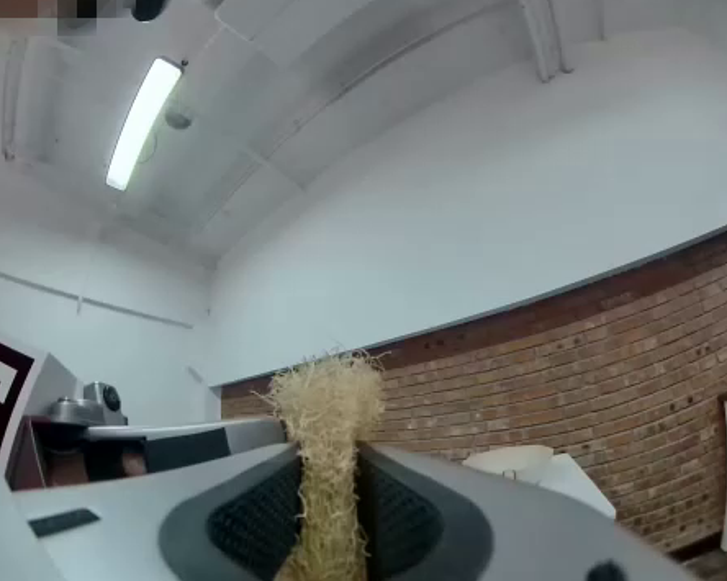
Between pixel [234, 370] and pixel [305, 400], the more distant from the lens is pixel [234, 370].
Between the straw scrubber at [326, 411] and pixel [493, 277], the more distant from the lens is pixel [493, 277].
Between pixel [403, 257] and pixel [352, 496], the more distant from the lens is pixel [403, 257].
Between pixel [519, 331] and pixel [395, 136], the more distant from the lens is pixel [395, 136].
